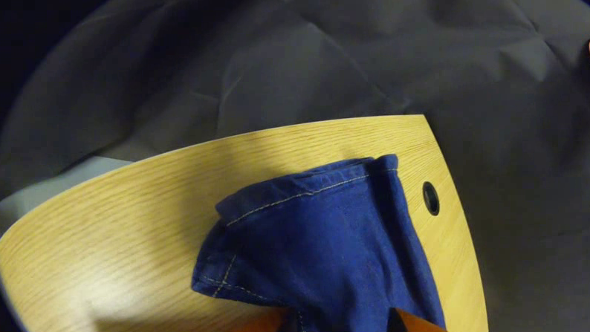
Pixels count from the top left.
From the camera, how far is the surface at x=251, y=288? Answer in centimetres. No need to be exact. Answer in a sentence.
The distance between the lens and the surface at x=251, y=288 is 11 centimetres.
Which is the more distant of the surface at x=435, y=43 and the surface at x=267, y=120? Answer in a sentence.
In terms of distance to the camera, between the surface at x=435, y=43 and the surface at x=267, y=120 the larger belongs to the surface at x=267, y=120.
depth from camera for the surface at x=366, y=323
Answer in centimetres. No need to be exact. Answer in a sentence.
The photo places the surface at x=366, y=323 at a depth of 13 centimetres.
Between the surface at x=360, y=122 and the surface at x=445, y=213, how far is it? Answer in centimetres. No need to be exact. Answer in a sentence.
The straight-line distance between the surface at x=445, y=213 and the surface at x=360, y=122 is 23 centimetres.
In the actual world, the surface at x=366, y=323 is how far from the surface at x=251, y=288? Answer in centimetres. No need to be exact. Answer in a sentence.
The actual distance between the surface at x=366, y=323 and the surface at x=251, y=288 is close to 9 centimetres.
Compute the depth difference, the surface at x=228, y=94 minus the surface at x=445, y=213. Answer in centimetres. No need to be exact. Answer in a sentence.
The camera's distance to the surface at x=228, y=94 is greater than its distance to the surface at x=445, y=213 by 27 centimetres.
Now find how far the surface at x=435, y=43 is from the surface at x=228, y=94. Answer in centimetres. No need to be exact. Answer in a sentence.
The surface at x=228, y=94 and the surface at x=435, y=43 are 49 centimetres apart.
